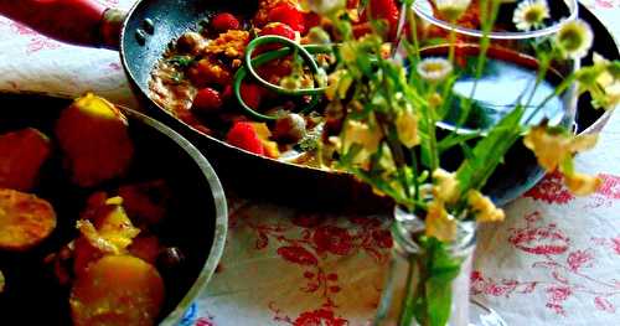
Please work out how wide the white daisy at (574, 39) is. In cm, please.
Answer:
1.5 cm
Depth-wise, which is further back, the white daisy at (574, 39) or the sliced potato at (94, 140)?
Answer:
the sliced potato
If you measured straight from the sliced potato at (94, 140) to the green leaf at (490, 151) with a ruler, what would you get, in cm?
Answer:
27.5 cm
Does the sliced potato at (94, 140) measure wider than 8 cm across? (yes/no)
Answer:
no
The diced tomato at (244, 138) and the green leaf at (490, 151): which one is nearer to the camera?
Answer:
the green leaf
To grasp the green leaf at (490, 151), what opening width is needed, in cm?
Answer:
1.2 cm
